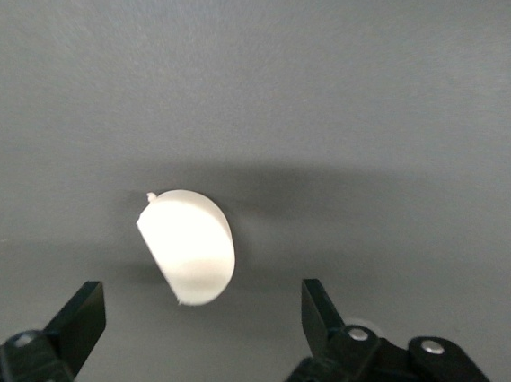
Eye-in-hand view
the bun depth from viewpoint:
7.6 in
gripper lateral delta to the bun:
0.3 in left
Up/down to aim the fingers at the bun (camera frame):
up
